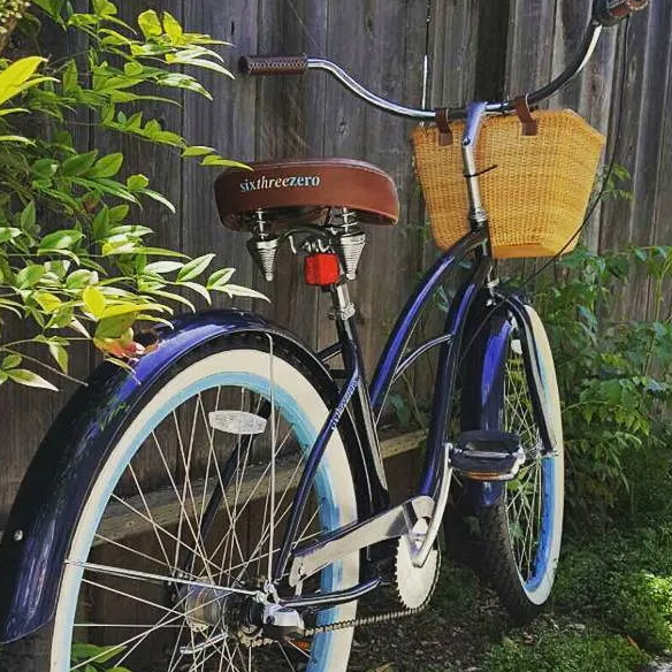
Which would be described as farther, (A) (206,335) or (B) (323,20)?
(B) (323,20)

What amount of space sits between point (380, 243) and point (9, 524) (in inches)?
52.6

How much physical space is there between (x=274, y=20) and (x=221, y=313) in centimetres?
81

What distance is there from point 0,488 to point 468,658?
1005 millimetres

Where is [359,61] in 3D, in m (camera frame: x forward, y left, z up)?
(2.10, -0.05, 0.57)

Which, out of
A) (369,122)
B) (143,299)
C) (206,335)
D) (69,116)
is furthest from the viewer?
(369,122)

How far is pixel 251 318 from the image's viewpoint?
4.29 ft

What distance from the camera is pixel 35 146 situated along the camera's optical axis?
1.29 metres

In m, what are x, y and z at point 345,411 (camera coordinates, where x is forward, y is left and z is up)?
(1.50, -0.01, -0.11)

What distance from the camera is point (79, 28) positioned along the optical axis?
1.45 metres

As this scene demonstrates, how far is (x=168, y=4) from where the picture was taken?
1.65m

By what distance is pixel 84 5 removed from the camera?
151 centimetres

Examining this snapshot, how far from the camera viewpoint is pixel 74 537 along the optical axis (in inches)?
43.4

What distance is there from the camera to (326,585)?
5.08 feet

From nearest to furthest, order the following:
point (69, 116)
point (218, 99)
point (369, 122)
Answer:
point (69, 116)
point (218, 99)
point (369, 122)

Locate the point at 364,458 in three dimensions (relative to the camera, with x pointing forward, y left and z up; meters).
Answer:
(1.54, -0.04, -0.19)

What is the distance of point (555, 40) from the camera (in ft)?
8.26

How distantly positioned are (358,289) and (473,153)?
513mm

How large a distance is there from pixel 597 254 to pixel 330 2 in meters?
1.15

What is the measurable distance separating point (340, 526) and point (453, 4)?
1359 mm

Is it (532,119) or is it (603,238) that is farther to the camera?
(603,238)

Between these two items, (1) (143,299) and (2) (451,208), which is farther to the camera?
(2) (451,208)

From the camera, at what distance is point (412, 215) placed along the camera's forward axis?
2.38 meters
